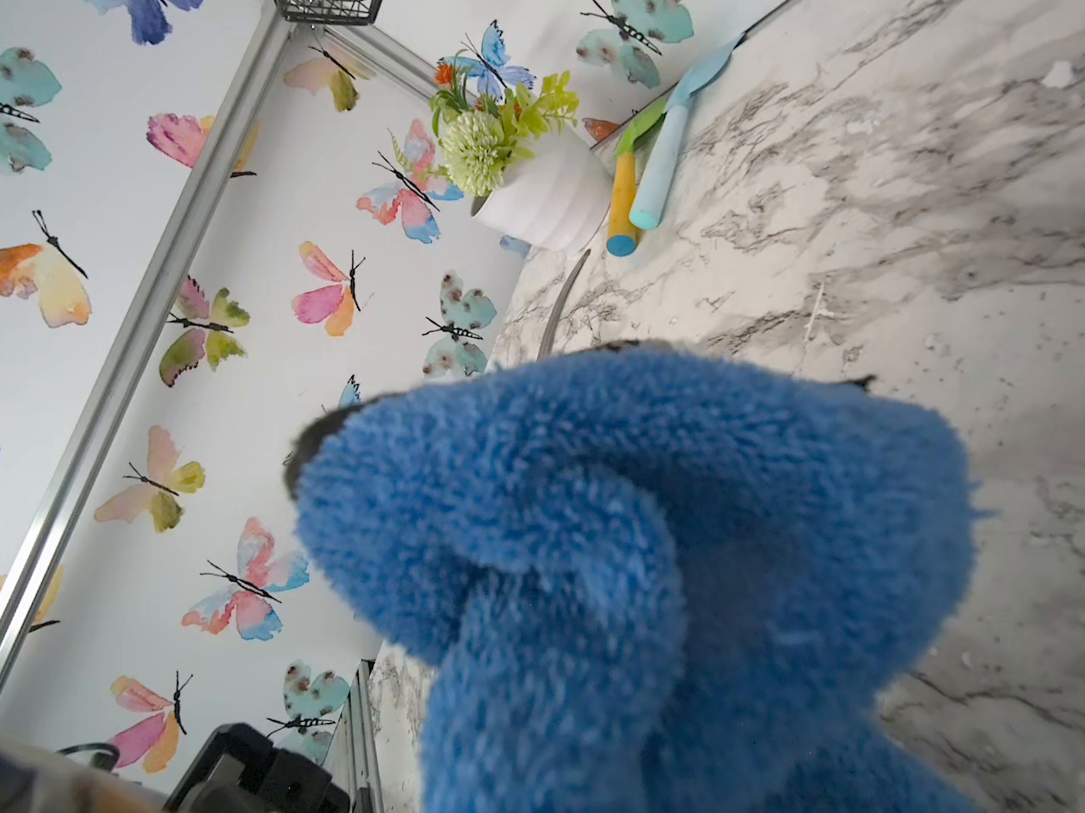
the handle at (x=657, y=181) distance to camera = 41.9 cm
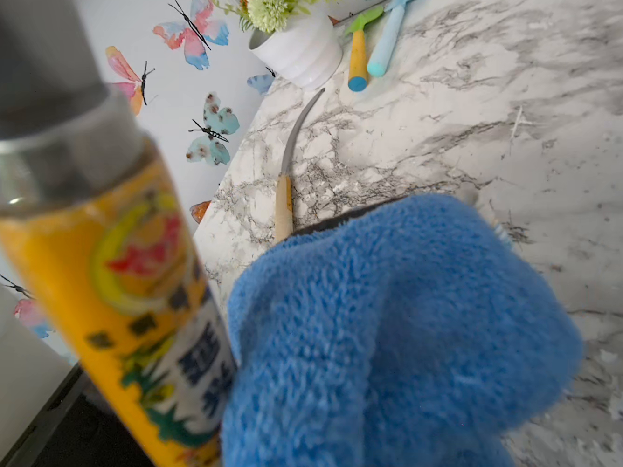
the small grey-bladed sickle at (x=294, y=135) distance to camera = 51.1 cm
